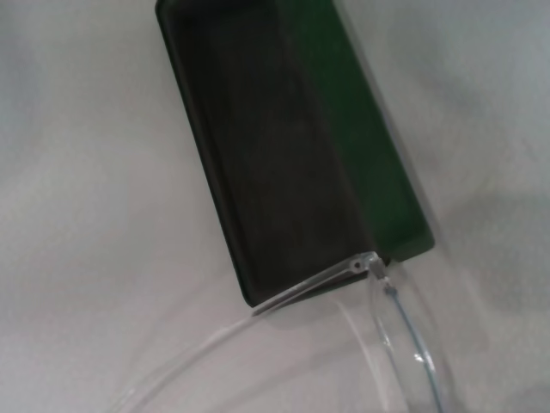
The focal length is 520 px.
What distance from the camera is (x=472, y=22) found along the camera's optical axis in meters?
0.279

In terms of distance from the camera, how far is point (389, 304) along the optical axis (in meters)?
0.232

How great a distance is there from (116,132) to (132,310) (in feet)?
0.298

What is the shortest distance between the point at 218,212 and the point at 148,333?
0.205 ft

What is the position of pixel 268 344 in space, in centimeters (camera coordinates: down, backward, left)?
(6.0, -22.9, 0.5)

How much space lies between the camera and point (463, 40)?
276mm

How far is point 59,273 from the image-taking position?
24.2 cm

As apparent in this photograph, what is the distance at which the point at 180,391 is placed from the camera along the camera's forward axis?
226mm

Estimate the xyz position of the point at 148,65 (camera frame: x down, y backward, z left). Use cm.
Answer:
(-7.5, -27.7, 7.0)

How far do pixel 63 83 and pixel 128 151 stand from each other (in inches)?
2.14

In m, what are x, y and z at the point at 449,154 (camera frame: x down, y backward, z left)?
(-0.026, -0.258, -0.083)

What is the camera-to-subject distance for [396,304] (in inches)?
9.15

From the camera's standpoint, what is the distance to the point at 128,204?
252mm

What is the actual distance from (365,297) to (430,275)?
1.24 inches

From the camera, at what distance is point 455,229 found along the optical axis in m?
0.245

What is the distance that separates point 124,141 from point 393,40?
0.150m

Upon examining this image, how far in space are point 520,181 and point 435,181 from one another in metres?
0.040

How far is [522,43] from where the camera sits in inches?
10.80
